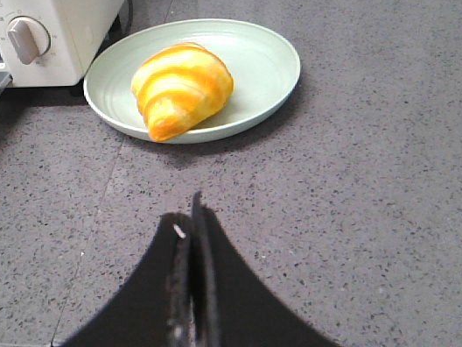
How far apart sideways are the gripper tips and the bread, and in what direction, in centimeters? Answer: 0.4 left
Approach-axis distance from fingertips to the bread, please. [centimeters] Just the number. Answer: 21.1
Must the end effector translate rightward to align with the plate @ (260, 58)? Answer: Yes
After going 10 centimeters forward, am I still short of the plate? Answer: Yes
